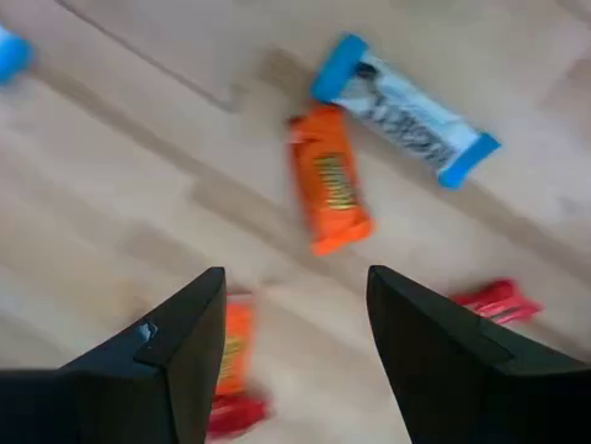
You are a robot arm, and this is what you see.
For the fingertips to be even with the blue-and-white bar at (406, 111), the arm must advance 11.0 centimeters.
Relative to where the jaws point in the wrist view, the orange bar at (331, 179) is 0.2 centimeters up.
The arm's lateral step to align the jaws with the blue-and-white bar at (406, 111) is 5.8 centimeters to the right.
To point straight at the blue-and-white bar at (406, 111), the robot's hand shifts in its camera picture up.
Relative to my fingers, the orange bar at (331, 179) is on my right.
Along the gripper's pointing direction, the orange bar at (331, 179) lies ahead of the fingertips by 10.8 centimeters.
